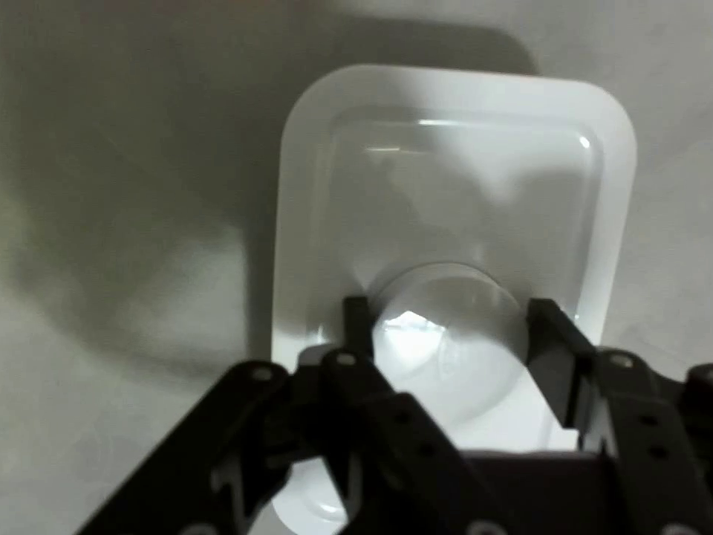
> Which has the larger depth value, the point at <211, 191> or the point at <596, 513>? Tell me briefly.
The point at <211, 191> is deeper.
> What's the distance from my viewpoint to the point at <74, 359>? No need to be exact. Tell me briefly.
22cm or so.
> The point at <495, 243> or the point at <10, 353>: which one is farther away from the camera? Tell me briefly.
Probably the point at <10, 353>.
